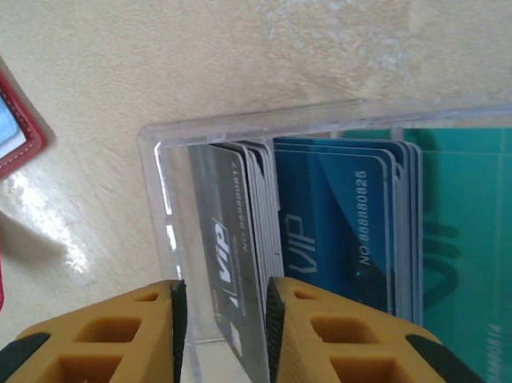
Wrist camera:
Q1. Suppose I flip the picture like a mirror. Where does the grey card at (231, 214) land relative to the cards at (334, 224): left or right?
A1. right

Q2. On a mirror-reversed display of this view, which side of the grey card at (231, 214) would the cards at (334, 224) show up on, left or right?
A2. left

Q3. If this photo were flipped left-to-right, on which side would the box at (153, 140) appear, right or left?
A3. right

